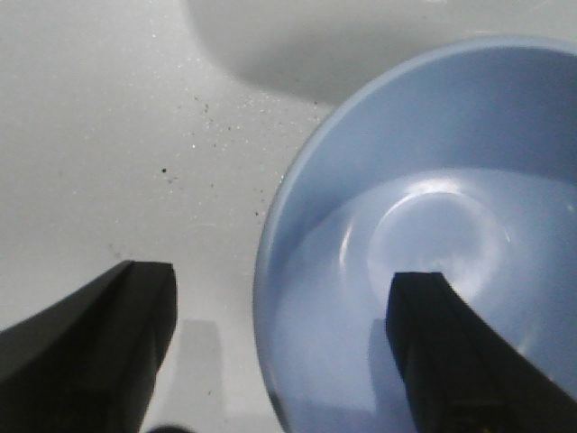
The depth of the spot at pixel 497,51 is 11.7 cm.
The depth of the spot at pixel 533,403 is 7.0 cm.
The depth of the spot at pixel 517,101 is 13.7 cm.
The depth of the spot at pixel 419,380 is 8.7 cm.
The depth of the spot at pixel 54,138 is 17.4 cm.
The depth of the spot at pixel 117,290 is 9.8 cm.
In this image, the depth of the spot at pixel 325,32 is roughly 17.2 cm.
